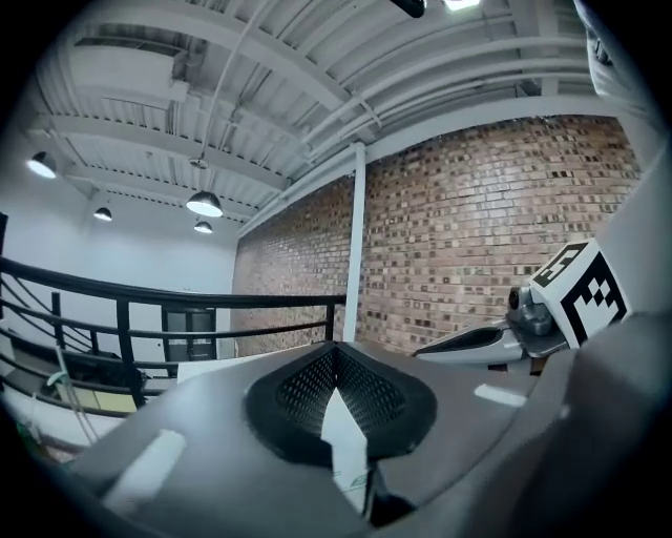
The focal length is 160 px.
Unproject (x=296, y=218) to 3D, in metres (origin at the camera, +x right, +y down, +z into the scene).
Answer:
(-0.594, -0.753, 2.417)

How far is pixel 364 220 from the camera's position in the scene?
4.808 feet

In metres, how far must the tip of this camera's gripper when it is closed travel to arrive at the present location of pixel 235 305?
0.918

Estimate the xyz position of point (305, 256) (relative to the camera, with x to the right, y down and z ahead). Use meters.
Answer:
(-0.388, -0.116, 2.084)

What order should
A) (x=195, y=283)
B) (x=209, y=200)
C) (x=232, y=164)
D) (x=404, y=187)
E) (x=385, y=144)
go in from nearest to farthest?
1. (x=404, y=187)
2. (x=385, y=144)
3. (x=209, y=200)
4. (x=232, y=164)
5. (x=195, y=283)

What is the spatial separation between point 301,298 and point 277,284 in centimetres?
157.5

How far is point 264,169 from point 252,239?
2.125 m

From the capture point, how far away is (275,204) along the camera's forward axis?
9.416 ft

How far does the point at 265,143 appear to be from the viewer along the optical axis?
6.217 ft

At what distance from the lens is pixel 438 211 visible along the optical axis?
3.266 ft

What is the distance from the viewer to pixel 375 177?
1437 millimetres

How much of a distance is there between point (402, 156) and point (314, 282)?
63.93 inches

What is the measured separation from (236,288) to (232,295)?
15.558ft

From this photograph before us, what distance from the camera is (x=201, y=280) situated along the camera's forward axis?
14.523 ft

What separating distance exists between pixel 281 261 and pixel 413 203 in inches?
82.53

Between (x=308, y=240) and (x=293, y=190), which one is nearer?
(x=308, y=240)

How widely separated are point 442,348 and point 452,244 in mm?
1050

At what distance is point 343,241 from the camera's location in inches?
64.02

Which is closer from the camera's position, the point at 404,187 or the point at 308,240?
the point at 404,187

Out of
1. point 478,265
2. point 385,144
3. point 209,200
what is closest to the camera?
point 478,265

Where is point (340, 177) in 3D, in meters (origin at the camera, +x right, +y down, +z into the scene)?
(0.080, -1.092, 1.808)

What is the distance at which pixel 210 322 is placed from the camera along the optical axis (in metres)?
4.916

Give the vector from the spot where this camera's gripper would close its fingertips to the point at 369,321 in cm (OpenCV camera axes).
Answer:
(28.6, 41.6, 117.5)

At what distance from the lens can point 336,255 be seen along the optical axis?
167.3 cm

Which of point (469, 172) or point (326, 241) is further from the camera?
point (326, 241)

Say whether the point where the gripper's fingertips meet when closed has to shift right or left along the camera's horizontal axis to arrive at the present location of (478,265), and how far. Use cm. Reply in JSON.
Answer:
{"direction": "right", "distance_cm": 88.1}

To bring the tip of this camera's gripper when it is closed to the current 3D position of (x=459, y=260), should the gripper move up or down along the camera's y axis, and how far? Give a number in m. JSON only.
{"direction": "up", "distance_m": 0.089}
